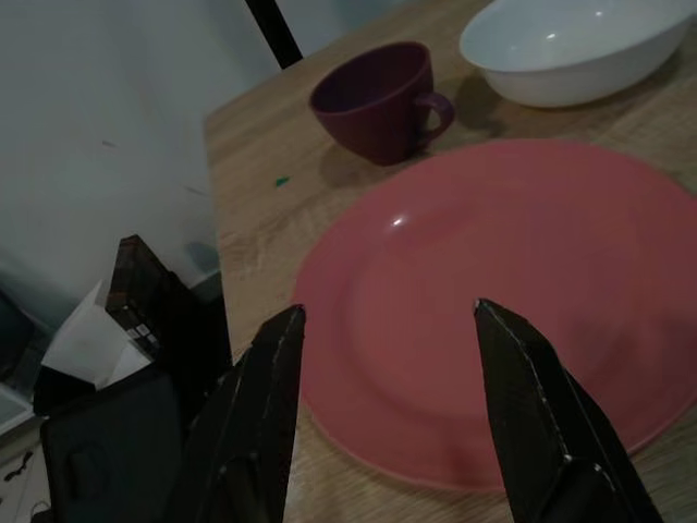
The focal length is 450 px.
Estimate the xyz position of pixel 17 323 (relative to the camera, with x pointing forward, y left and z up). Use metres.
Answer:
(1.212, 0.909, -0.174)

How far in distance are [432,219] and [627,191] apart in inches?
4.20

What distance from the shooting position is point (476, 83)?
15.14 inches

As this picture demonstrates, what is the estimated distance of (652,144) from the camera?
0.260 m

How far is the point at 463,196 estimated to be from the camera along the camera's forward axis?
0.282 m

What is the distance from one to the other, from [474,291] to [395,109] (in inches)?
5.54

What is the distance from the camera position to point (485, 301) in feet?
0.339

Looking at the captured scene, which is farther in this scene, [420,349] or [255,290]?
[255,290]

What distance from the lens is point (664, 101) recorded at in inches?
10.92

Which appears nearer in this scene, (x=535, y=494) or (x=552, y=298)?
(x=535, y=494)

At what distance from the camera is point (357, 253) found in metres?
0.285

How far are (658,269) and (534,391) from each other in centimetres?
16.7

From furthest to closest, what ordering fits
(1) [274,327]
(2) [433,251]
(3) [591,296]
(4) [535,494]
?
(2) [433,251]
(3) [591,296]
(1) [274,327]
(4) [535,494]

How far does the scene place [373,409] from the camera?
20.9 centimetres

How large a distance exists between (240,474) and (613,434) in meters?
0.057

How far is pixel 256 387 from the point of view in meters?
0.076

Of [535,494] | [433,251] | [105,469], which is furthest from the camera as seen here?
[105,469]

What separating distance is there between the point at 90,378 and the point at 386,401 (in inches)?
50.46

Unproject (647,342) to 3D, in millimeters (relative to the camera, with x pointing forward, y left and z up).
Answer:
(182, -123, -34)

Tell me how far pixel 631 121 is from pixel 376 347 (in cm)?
21.5

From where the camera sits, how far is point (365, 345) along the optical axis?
0.787ft

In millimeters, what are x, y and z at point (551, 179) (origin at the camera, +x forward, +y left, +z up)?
(257, -117, 47)
